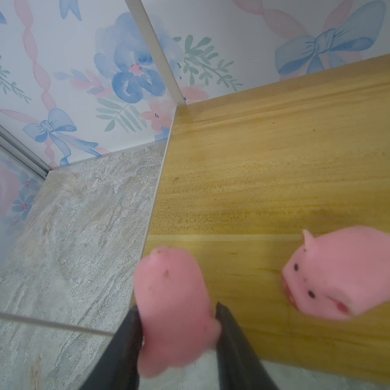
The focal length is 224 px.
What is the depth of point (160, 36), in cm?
36.0
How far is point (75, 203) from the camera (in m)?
0.49
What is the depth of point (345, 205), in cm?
12.4
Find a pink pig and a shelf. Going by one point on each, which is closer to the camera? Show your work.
Pink pig: at (170, 285), depth ≈ 8.5 cm
Shelf: at (307, 157), depth ≈ 14.9 cm
Comparison: 8.5 < 14.9
Closer to the camera: pink pig
